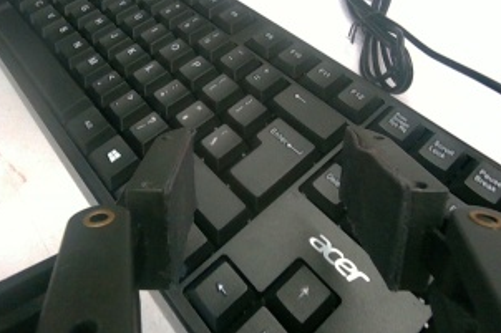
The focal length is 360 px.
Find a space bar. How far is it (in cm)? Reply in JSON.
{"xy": [67, 100], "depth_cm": 17.6}
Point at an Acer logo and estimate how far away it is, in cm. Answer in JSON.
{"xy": [345, 267], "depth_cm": 12.2}
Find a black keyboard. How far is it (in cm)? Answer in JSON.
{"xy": [140, 57], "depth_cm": 18.7}
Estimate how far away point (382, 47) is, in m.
0.201
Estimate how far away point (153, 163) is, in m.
0.084
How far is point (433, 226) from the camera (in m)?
0.072
